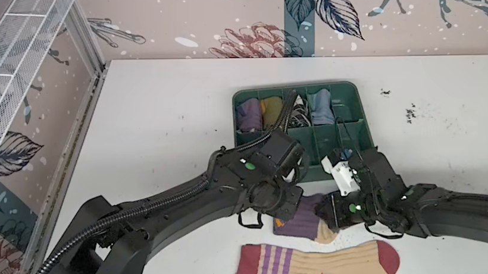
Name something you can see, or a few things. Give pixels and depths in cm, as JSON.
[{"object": "rolled blue grey sock", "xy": [322, 113], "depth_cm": 102.1}, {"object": "rolled purple sock", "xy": [252, 113], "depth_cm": 102.3}]
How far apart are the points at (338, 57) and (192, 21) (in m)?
0.423
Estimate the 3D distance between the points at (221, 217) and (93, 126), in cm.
65.3
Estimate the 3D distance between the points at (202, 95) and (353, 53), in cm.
44.7
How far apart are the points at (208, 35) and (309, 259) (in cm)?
65.5
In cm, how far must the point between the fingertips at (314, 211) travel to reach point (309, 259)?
9.5
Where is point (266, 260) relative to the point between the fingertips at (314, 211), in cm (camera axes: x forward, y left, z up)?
-3.8, 9.9, -8.7
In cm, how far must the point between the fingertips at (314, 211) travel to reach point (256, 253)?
14.4
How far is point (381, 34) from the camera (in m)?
1.214
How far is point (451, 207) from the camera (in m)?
0.603
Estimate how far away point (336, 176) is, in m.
0.843
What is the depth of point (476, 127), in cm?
108.9
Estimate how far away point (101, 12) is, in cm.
113.4
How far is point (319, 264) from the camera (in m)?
0.861
